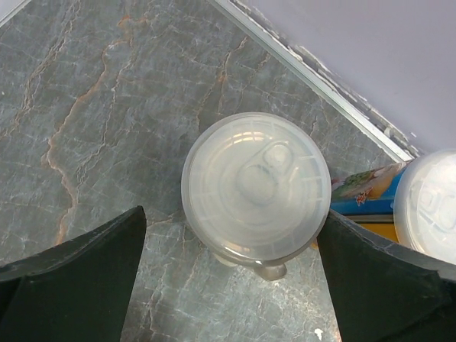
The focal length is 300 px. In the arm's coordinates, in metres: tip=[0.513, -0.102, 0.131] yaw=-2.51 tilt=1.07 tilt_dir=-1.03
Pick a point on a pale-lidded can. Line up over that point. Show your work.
Pale-lidded can: pixel (256, 187)
Going straight down, the gripper lands at: (229, 217)
Error right in the image: about 0.008 m
Error up in the image: about 0.011 m
Image right, in the arm's axes = (cos(yaw), sin(yaw)) = (cos(-2.51), sin(-2.51)) = (-0.807, -0.590)
Image up, in the arm's axes = (-sin(yaw), cos(yaw)) = (0.590, -0.807)
Move = error right * image right + error up * image up = 0.008 * (-0.807, -0.590) + 0.011 * (0.590, -0.807) = (0.000, -0.014) m
New position = tip + move = (0.513, -0.102) + (0.000, -0.014) = (0.513, -0.116) m
Length of the move = sqrt(0.000^2 + (-0.014)^2) = 0.014 m
Already lined up (within 0.02 m)? 0.014 < 0.02, so yes
